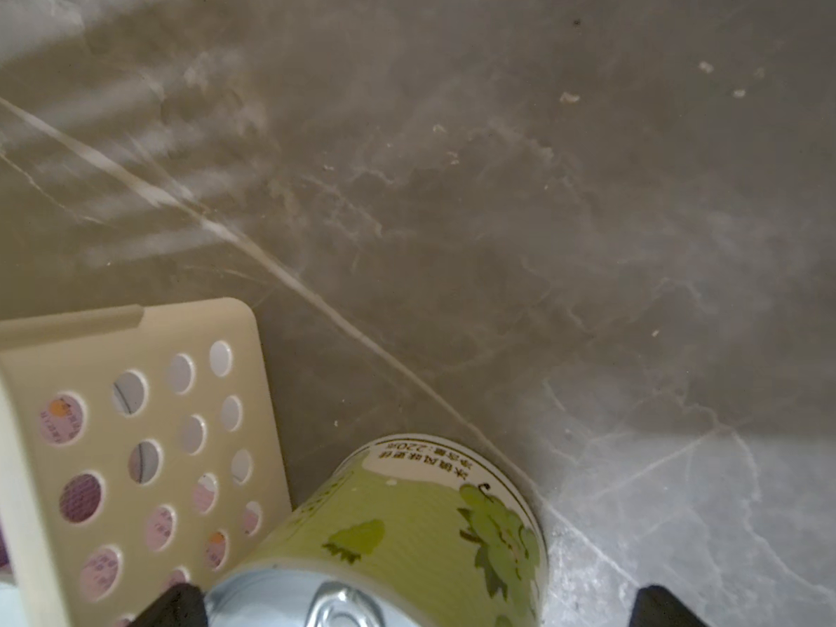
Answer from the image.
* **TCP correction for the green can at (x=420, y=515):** 0.1 inches right; 0.4 inches up
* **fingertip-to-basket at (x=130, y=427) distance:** 2.6 inches
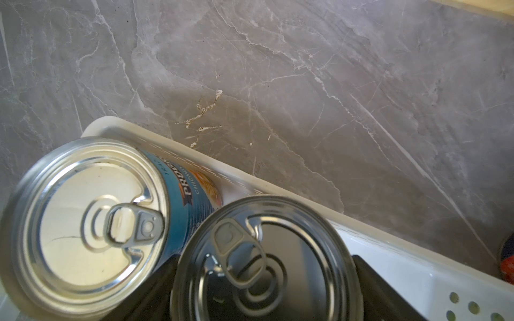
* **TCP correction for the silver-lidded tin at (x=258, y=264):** 0.1 inches left; 0.5 inches up
